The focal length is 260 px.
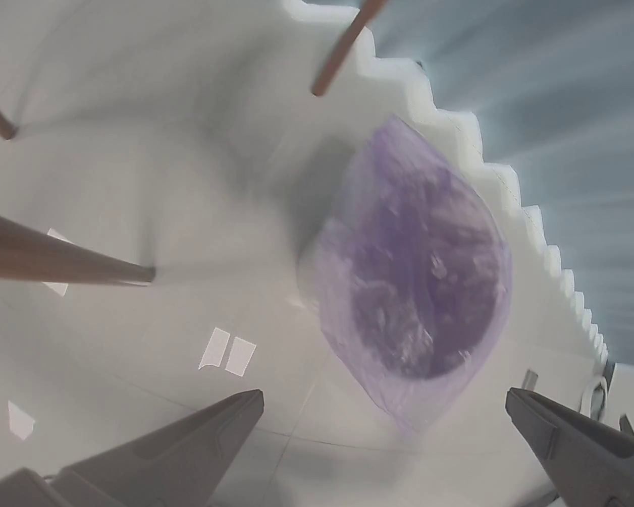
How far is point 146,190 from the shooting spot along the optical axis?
372 millimetres

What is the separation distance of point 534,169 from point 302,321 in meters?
0.713

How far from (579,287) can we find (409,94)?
1.021m

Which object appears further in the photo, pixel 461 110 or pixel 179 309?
pixel 461 110

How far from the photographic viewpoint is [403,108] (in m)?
0.525

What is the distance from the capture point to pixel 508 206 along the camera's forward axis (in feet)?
2.122

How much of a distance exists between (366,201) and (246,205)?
25.3 cm

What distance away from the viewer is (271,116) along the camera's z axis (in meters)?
0.436

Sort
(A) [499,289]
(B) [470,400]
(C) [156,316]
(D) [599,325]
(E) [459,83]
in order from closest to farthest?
1. (A) [499,289]
2. (C) [156,316]
3. (E) [459,83]
4. (B) [470,400]
5. (D) [599,325]

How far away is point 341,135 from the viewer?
1.563 feet

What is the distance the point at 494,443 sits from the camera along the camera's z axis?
610 millimetres

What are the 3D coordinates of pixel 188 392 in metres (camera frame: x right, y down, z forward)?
(-0.209, 0.208, 0.366)

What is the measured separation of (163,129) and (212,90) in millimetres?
105

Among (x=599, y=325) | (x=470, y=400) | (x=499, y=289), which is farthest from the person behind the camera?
(x=599, y=325)

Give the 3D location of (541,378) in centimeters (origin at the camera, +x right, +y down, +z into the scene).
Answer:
(86.5, 50.2, 71.2)

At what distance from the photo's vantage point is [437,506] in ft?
1.702

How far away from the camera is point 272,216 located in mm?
433

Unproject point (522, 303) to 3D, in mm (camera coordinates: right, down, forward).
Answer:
(652, 159, 659)

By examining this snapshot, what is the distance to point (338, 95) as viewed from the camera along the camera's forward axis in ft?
1.562

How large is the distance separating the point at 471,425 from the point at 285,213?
0.760m

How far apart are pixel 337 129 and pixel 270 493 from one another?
70.2 cm

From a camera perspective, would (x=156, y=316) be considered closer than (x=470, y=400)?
Yes

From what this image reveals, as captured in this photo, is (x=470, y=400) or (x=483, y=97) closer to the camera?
(x=483, y=97)
